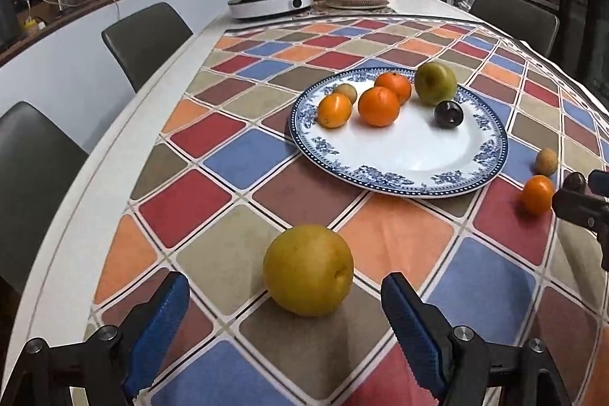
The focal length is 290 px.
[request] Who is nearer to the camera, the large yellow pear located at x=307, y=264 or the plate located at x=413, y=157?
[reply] the large yellow pear
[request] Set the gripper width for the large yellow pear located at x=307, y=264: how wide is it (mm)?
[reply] 46 millimeters
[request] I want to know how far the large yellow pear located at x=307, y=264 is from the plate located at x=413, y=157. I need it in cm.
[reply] 14.8 centimeters
